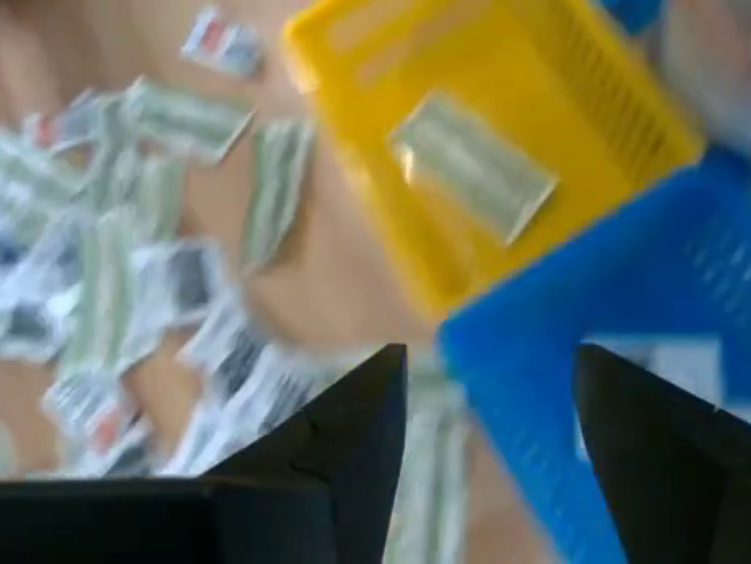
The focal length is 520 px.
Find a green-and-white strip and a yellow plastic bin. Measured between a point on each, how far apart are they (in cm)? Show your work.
Green-and-white strip: pixel (286, 136), depth: about 28.2 cm
Yellow plastic bin: pixel (514, 47), depth: about 26.0 cm
Gap across the image: about 12.7 cm
Depth gap = 28.2 - 26.0 = 2.2 cm
Distance = sqrt(gap across the image^2 + depth gap^2) = sqrt(12.7^2 + 2.2^2) = 12.9 cm
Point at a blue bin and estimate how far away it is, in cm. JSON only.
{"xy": [680, 268], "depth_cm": 22.0}
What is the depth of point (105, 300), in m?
0.283
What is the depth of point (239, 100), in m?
0.296
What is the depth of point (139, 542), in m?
0.035
